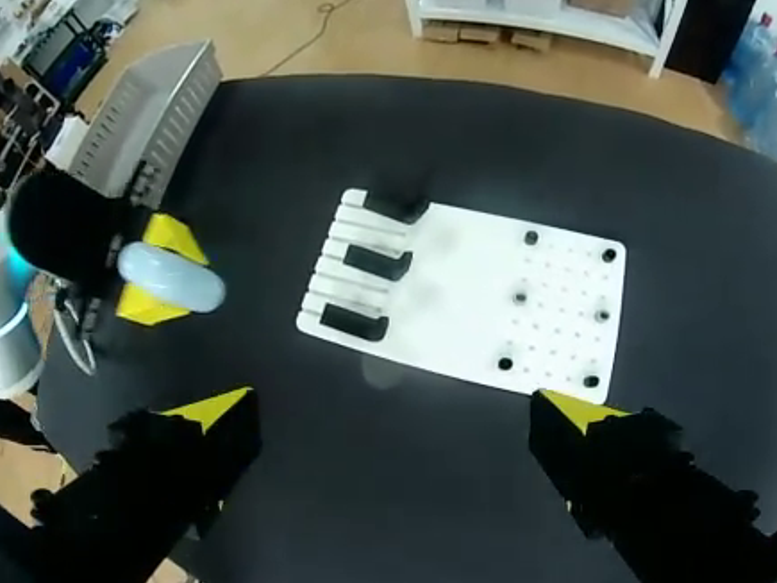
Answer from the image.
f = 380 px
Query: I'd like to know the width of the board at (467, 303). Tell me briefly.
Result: I'd put it at 0.158 metres.
